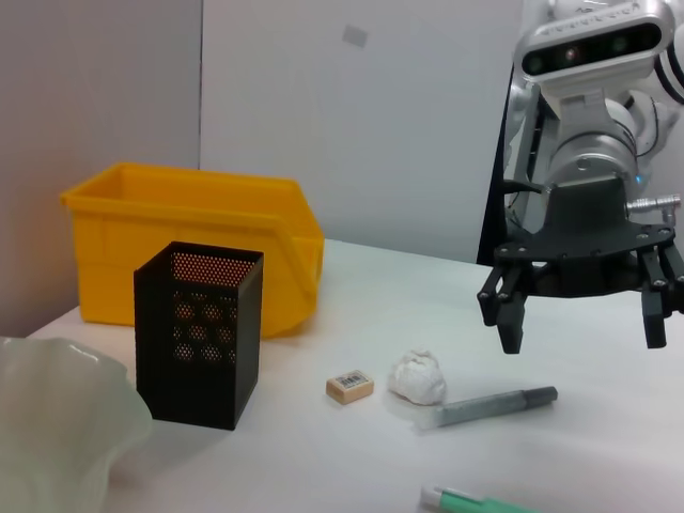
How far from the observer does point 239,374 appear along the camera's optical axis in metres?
0.448

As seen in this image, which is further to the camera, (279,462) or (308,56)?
(308,56)

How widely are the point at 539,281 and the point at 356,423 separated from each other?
0.175 meters

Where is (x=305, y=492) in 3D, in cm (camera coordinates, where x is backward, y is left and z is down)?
(-40.2, 1.8, 14.4)

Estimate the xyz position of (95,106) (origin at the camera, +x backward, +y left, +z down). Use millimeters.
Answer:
(-652, 237, -152)

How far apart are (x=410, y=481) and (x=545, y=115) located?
7.169ft

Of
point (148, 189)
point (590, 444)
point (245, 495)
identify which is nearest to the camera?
point (245, 495)

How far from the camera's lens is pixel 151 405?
1.491 ft

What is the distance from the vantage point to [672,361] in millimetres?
620

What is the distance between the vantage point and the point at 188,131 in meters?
0.850

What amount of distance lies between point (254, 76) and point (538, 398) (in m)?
0.549

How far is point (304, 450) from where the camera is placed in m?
0.440

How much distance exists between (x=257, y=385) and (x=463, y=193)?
18.37 inches

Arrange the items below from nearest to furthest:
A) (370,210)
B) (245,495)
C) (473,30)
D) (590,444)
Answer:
1. (245,495)
2. (590,444)
3. (473,30)
4. (370,210)

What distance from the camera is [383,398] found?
0.510 m

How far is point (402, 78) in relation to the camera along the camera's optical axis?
83.0 cm

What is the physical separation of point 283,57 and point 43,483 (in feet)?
1.985

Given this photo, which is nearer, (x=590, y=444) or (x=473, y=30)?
(x=590, y=444)

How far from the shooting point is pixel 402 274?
0.770 metres

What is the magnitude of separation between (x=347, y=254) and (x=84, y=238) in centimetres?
35.3

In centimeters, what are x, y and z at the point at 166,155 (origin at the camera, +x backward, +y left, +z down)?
(-80.4, 20.7, -12.7)

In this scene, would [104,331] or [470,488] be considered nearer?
[470,488]

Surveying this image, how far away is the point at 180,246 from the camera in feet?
1.595
